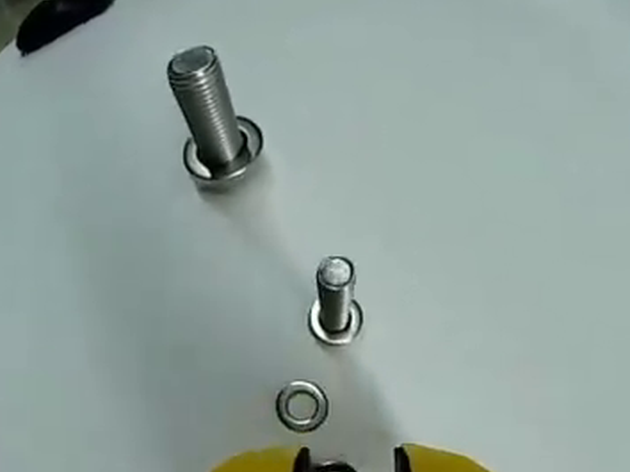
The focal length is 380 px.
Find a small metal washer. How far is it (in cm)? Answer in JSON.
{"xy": [301, 387], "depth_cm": 13.7}
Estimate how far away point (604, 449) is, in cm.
12.7
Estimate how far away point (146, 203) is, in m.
0.161
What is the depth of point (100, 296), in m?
0.146
